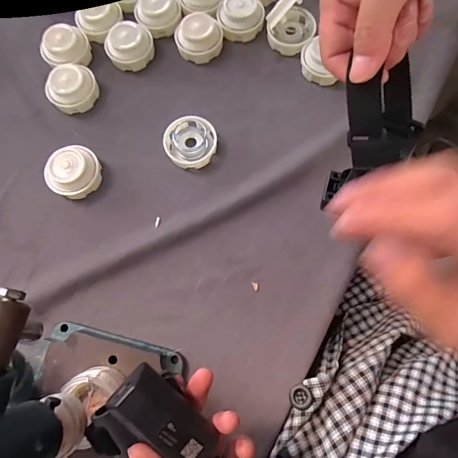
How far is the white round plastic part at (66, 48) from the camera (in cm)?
46.6
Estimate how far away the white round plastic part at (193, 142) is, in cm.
42.9
